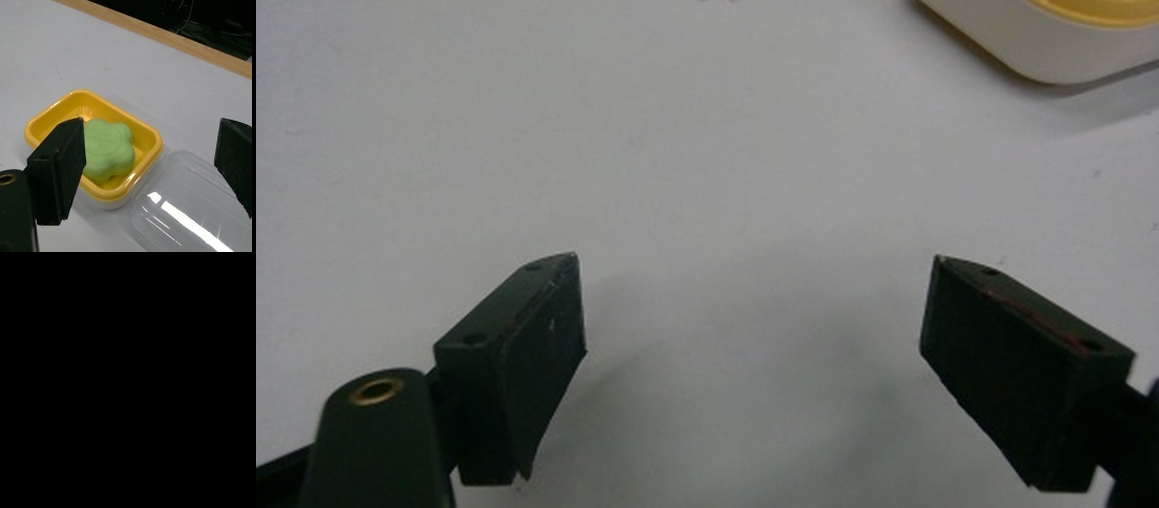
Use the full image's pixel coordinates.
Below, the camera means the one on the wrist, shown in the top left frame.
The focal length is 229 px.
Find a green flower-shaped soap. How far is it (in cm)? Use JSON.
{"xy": [109, 147], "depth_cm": 20.9}
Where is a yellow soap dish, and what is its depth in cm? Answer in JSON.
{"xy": [147, 140], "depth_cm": 24.3}
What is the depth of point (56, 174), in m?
0.070
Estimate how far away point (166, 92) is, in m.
0.330
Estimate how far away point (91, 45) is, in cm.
40.2
